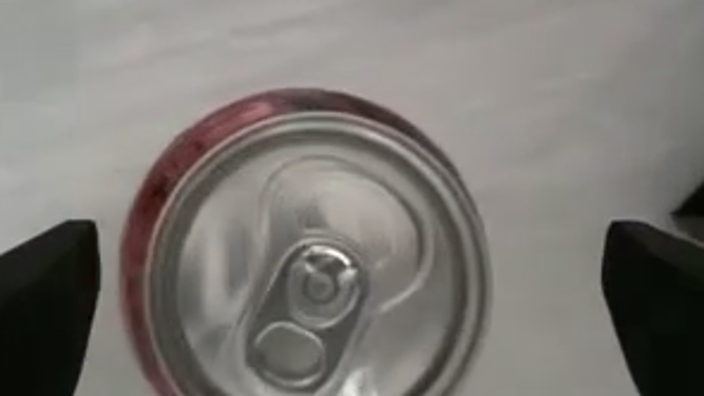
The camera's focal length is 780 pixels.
> Not the pixel distance, the real one: how far is the upright red can @ (311, 275) from point (476, 261)? Round it. Answer in a sentence.
My estimate is 3 cm.
> Find out if point (547, 285) is farther than 61 cm from the camera
No
> which of the upright red can @ (311, 275) and point (528, 299) does the camera see from farther away
Answer in a sentence.
Point (528, 299) is more distant.
> Taking depth into account, what's the distance between point (526, 390) and point (547, 285)? Round it. Answer in a sentence.
They're about 3 cm apart.
> What is the depth value of point (526, 390)? Round it. Tell me briefly.
Around 26 cm.
> Given point (542, 285) and point (476, 261), return the one closer to the camera. Tell me briefly.
Should be point (476, 261).
